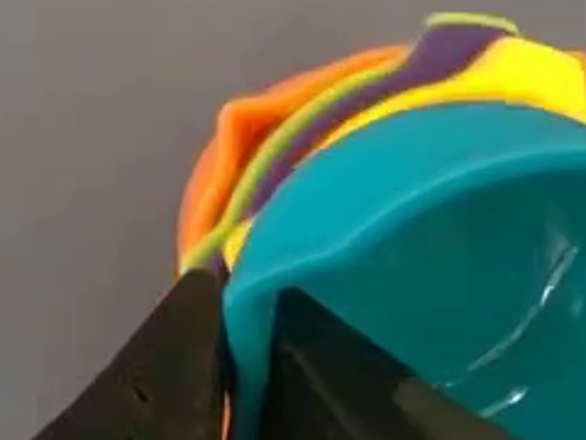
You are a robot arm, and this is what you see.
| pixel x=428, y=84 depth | 5.0 inches |
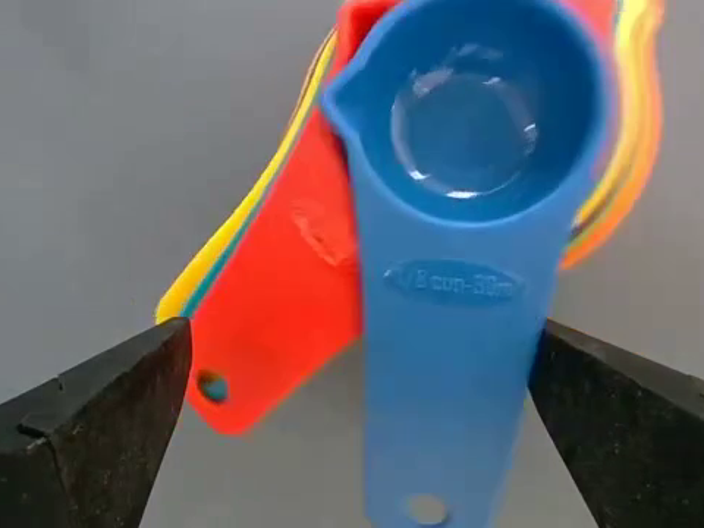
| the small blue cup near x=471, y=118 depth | 3.8 inches |
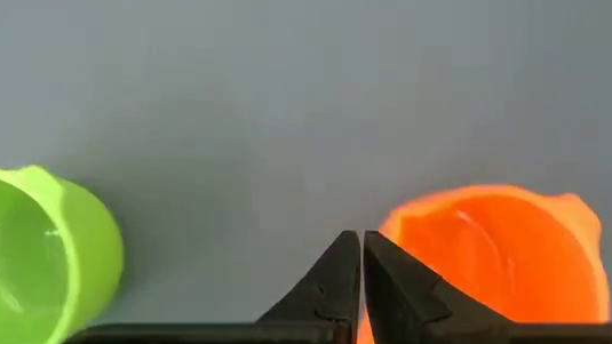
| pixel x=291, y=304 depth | 2.5 inches |
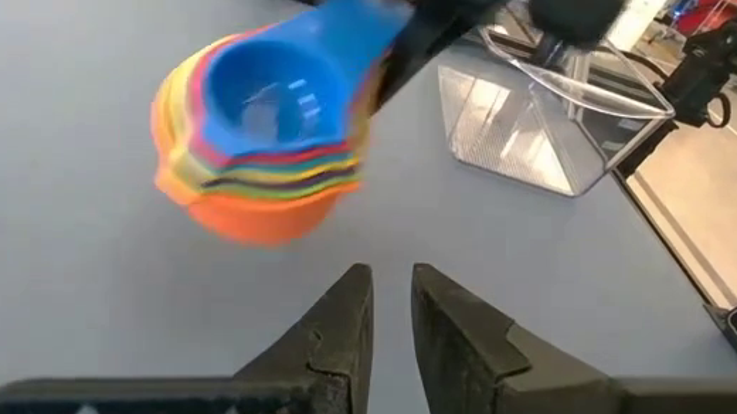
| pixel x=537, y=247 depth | 13.5 inches |
